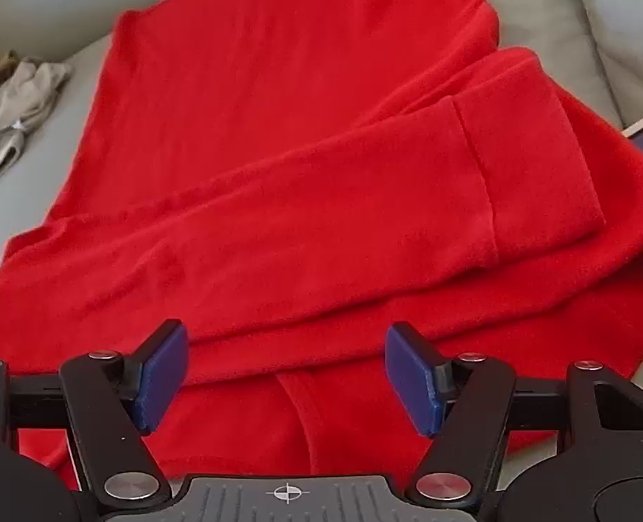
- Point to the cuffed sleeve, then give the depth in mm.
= (515, 164), 192 mm
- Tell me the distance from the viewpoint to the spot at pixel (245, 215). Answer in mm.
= 263
